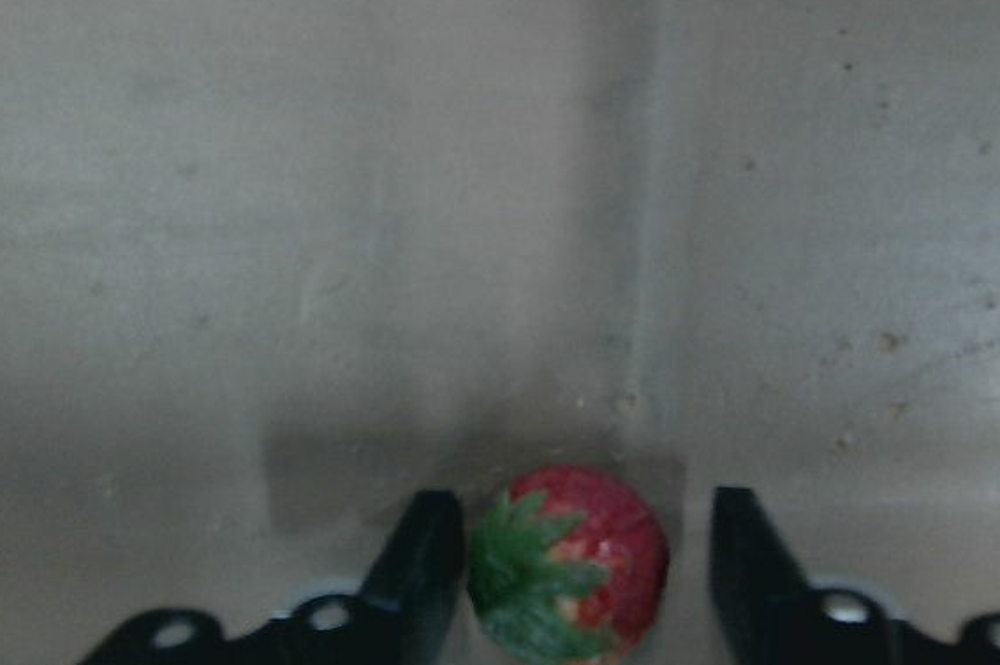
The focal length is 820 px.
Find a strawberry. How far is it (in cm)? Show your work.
Position in the image: (569, 555)
Edges: (508, 651), (627, 487)
Size in pixels = sqrt((627 - 508)^2 + (651 - 487)^2) = 203 px
Physical size: about 3.3 cm
Distance = focal length * physical size / size in pixels = 820 * 3.3 / 203 = 13.3 cm
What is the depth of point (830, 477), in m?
0.162
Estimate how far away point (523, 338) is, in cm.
14.2
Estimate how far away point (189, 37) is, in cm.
12.0
